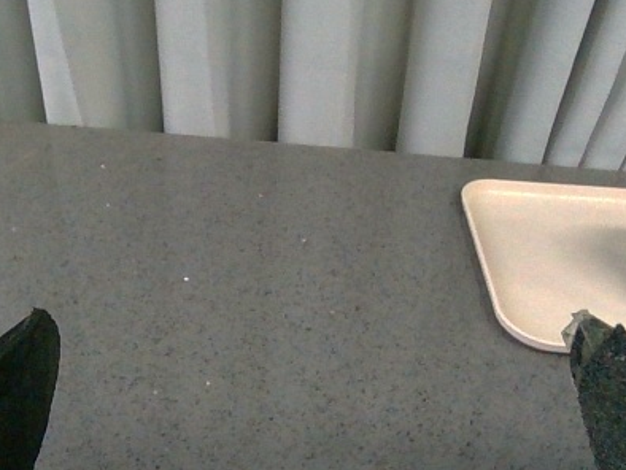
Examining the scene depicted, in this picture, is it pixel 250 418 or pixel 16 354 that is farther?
pixel 250 418

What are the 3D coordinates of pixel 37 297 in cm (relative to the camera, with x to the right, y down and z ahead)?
(-20.5, 4.7, 45.6)

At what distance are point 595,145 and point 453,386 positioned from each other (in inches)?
15.22

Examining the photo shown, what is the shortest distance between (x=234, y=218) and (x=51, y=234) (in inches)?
6.25

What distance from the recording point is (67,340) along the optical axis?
16.58 inches

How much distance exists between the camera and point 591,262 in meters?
0.543

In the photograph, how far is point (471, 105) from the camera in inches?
26.47

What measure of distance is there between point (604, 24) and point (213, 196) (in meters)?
0.393

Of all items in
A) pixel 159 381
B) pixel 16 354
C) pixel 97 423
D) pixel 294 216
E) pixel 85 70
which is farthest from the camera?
pixel 85 70

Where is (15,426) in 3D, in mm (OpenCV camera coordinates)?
(-40, 26, 83)

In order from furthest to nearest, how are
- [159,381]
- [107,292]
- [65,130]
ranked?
[65,130], [107,292], [159,381]

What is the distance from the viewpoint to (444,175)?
66.4 cm

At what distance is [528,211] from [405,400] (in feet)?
0.908

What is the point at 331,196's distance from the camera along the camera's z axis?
2.006 feet

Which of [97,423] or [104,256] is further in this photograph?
[104,256]

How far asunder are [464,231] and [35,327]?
0.514 metres

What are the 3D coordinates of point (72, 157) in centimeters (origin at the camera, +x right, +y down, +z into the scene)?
(-25.5, -8.1, 64.8)

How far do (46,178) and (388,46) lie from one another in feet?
1.221

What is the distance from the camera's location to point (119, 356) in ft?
1.359

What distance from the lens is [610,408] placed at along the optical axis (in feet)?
0.309

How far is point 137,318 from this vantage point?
44.7 centimetres

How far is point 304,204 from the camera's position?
0.596 m

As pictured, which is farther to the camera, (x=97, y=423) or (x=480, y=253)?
(x=480, y=253)
